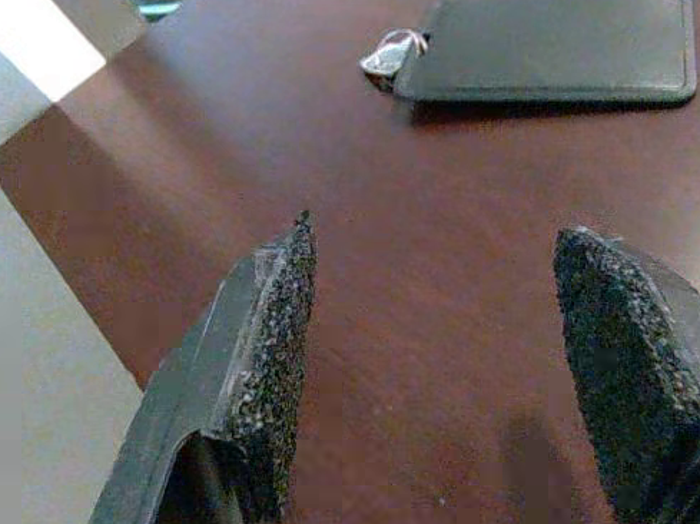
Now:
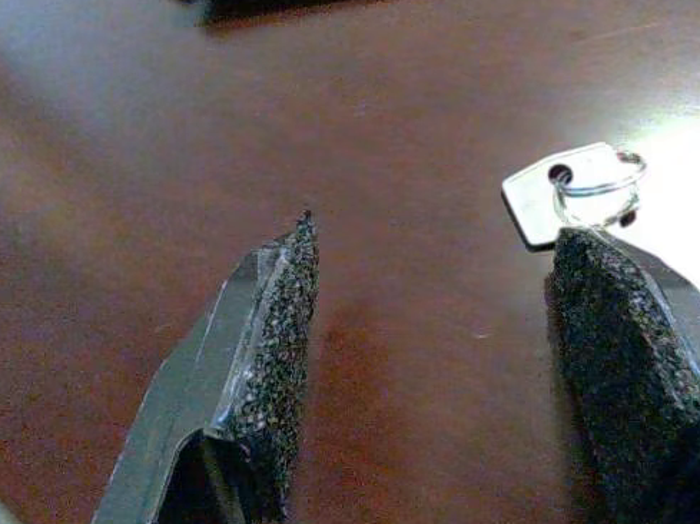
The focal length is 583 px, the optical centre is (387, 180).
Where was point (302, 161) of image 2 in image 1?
[509, 277]
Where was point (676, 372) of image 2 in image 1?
on the gripper
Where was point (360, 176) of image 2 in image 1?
hidden
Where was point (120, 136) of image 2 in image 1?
[341, 226]
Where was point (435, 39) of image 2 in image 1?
[643, 167]
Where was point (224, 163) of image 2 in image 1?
[435, 267]
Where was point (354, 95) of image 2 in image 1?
[560, 216]
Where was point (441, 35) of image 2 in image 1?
[649, 163]
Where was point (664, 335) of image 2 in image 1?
on the gripper
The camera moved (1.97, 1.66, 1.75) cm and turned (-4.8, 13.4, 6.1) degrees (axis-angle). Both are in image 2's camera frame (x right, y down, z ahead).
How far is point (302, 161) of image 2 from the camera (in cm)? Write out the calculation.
In image 1: (509, 277)
Lens distortion: small
With the camera's turn undone = (509, 277) rotated by (4.8, -13.4, -6.1) degrees = (377, 220)
Disparity in x = 377 − 302 = 75 px
Pixels from centre = 377 − 387 = -10 px
Depth = (focal length × move right − pixels from centre × move ahead) ÷ disparity = (583 × 1.97 − (-10) × 1.75) ÷ 75 = (1148.51 − (-17.5)) ÷ 75 = 1166.01 ÷ 75 = 15.5 cm
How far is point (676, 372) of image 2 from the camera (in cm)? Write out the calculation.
In image 1: it moves with the camera, so can't triangulate
Depth ≈ 7.0 cm
